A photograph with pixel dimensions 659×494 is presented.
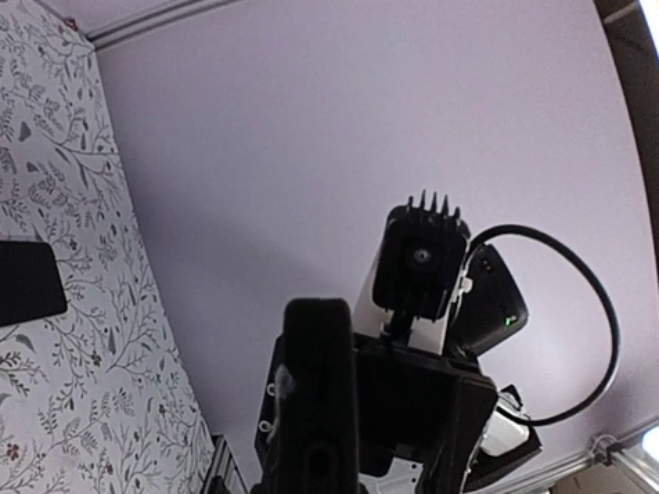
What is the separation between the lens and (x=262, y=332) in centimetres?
76.8

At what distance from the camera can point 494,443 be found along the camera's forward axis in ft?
1.512

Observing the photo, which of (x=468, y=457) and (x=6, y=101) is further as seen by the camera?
(x=6, y=101)

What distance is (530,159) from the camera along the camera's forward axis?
772 mm

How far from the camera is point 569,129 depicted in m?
0.772

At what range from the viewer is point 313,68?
2.410 feet

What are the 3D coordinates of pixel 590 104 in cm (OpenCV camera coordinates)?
(49.1, -26.9, 77.1)

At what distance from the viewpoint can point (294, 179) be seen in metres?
0.748

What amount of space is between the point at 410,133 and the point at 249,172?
0.269 m

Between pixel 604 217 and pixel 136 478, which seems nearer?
pixel 136 478

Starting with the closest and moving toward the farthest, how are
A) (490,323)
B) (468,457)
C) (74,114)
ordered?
1. (468,457)
2. (490,323)
3. (74,114)

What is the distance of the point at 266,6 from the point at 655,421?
3.793ft

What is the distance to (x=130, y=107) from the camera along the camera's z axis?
717 millimetres

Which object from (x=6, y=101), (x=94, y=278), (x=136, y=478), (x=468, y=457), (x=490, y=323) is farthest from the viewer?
(x=94, y=278)

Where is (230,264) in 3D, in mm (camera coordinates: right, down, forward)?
(-160, 29, 753)

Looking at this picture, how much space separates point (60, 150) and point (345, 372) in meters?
0.528

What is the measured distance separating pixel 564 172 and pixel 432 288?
0.703 meters

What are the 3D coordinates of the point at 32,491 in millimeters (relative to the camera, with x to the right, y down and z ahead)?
(-217, 180, 267)

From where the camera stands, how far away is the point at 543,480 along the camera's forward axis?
0.824 meters

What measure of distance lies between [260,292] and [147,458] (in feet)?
1.134

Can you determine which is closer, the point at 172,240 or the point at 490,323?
the point at 490,323

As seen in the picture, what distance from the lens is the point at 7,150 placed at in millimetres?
364

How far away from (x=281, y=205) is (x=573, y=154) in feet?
1.752
